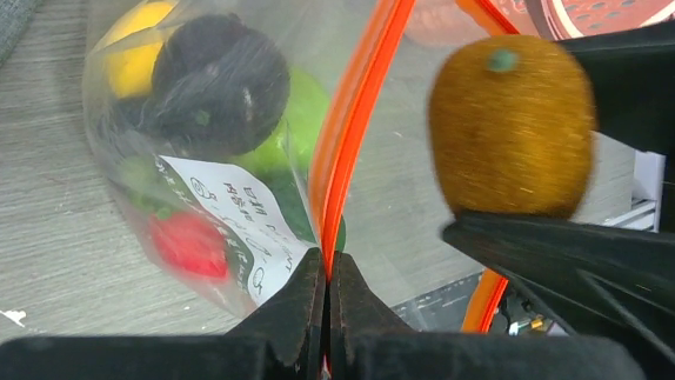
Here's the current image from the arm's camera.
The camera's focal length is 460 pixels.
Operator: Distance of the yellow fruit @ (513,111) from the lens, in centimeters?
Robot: About 11.6 centimeters.
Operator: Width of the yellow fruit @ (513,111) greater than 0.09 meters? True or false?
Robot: False.
